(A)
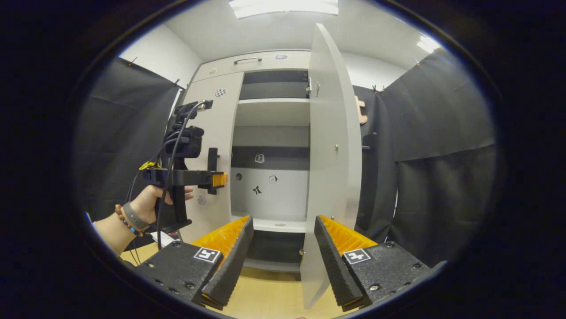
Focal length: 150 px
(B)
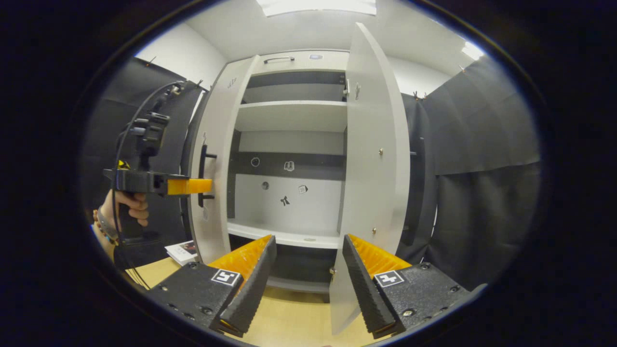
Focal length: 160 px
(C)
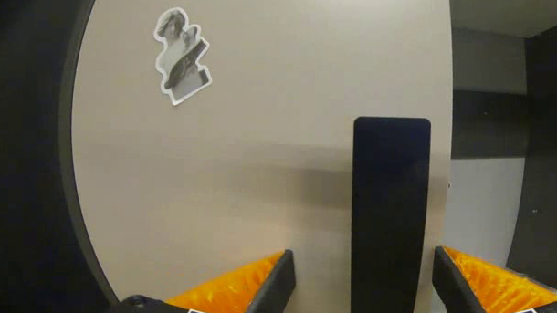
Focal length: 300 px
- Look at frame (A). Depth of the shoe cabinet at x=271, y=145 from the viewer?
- 25.8 in from the camera.
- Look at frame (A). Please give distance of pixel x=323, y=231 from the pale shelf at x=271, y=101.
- I get 15.4 in.
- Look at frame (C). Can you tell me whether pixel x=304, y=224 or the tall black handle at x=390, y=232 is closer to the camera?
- The tall black handle at x=390, y=232 is closer.
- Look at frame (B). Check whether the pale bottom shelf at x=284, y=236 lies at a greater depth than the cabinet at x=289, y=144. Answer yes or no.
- no
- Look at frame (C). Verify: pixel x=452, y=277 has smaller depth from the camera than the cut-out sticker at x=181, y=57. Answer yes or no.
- yes
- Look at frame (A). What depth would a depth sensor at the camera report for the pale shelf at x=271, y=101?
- 14.9 in from the camera.
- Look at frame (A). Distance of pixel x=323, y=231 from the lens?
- Its depth is about 4.2 in.
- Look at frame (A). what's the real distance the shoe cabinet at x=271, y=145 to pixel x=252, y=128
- Close to 5.6 in.
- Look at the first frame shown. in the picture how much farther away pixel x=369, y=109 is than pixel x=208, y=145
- Around 20.4 in, I think.
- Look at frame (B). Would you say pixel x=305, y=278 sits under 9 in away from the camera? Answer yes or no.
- no
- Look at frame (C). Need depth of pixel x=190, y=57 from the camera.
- I'd say 5.8 in.
